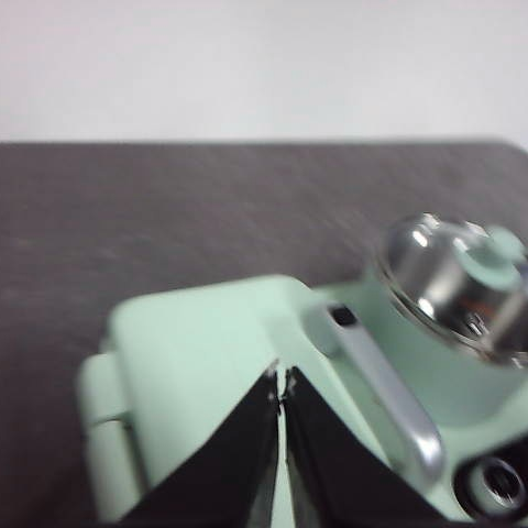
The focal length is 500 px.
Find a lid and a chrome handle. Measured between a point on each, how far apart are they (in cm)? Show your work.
Lid: at (465, 279), depth ≈ 37.1 cm
Chrome handle: at (336, 330), depth ≈ 34.4 cm
Offset across the image ≈ 10.5 cm
Depth offset = 37.1 − 34.4 = 2.7 cm
Total distance = √(offset across the image² + depth offset²) = √(10.5² + 2.7²) = 10.8 cm
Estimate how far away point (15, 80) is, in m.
0.58
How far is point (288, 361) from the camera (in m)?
0.36
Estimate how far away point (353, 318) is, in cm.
35.0
